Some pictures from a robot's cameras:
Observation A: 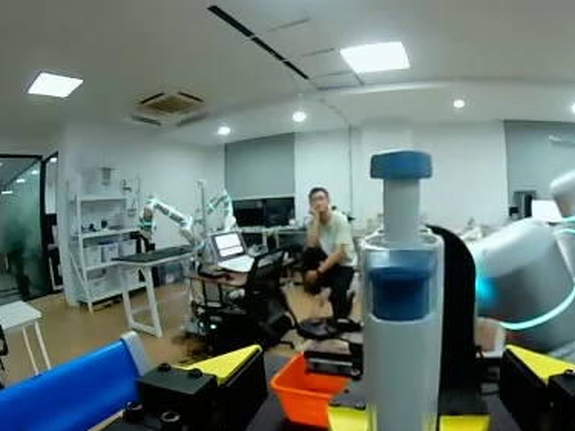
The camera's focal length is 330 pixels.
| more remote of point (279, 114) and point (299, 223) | point (299, 223) |
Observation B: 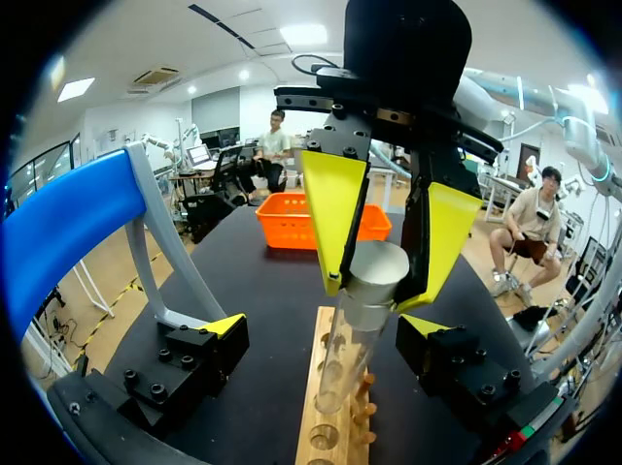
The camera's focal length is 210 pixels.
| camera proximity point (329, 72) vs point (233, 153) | point (329, 72) |
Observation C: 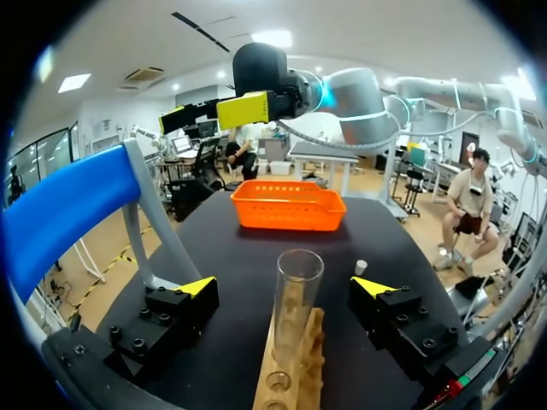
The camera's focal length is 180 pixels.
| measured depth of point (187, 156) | 1.75 m |
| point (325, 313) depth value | 0.26 m |
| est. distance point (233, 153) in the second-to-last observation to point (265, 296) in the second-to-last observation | 1.52 m |
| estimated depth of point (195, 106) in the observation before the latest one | 4.23 m |
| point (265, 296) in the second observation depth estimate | 0.34 m |
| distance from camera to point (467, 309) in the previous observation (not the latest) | 0.30 m |
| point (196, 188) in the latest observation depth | 1.44 m |
